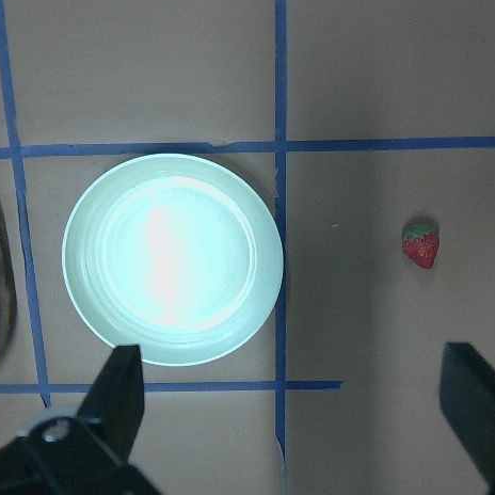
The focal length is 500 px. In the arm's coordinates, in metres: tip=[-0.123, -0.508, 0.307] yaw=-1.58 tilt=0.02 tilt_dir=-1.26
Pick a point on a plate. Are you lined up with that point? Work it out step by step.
Plate: pixel (172, 246)
Where the gripper would land: (270, 215)
Gap right in the image ≈ -0.091 m
Gap up in the image ≈ -0.030 m
Image right, in the arm's axes = (cos(yaw), sin(yaw)) = (cos(-1.58), sin(-1.58)) = (-0.009, -1.000)
Image up, in the arm's axes = (-sin(yaw), cos(yaw)) = (1.000, -0.009)
Move = gap right × image right + gap up × image up = -0.091 × (-0.009, -1.000) + (-0.030) × (1.000, -0.009) = (-0.029, 0.091) m
Goal = tip + move = (-0.123, -0.508) + (-0.029, 0.091) = (-0.152, -0.417) m
Length of the move = √((-0.029)² + 0.091²) = 0.096 m
Lined up (within 0.02 m)? 0.096 ≥ 0.02, so no
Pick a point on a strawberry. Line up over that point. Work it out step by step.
Strawberry: pixel (420, 238)
Where the gripper would land: (270, 215)
Gap right in the image ≈ 0.132 m
Gap up in the image ≈ -0.022 m
Image right, in the arm's axes = (cos(yaw), sin(yaw)) = (cos(-1.58), sin(-1.58)) = (-0.009, -1.000)
Image up, in the arm's axes = (-sin(yaw), cos(yaw)) = (1.000, -0.009)
Move = gap right × image right + gap up × image up = 0.132 × (-0.009, -1.000) + (-0.022) × (1.000, -0.009) = (-0.023, -0.132) m
Goal = tip + move = (-0.123, -0.508) + (-0.023, -0.132) = (-0.146, -0.640) m
Length of the move = √((-0.023)² + (-0.132)²) = 0.134 m
Lined up before moving (within 0.02 m)? 0.134 ≥ 0.02, so no
